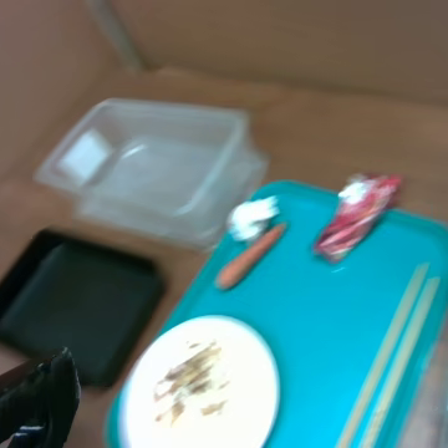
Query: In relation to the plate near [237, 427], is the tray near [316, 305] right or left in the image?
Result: right
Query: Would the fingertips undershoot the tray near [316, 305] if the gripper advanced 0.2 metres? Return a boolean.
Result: true
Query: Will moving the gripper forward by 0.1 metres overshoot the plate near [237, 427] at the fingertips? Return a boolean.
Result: false
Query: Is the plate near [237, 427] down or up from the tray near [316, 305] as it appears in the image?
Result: down
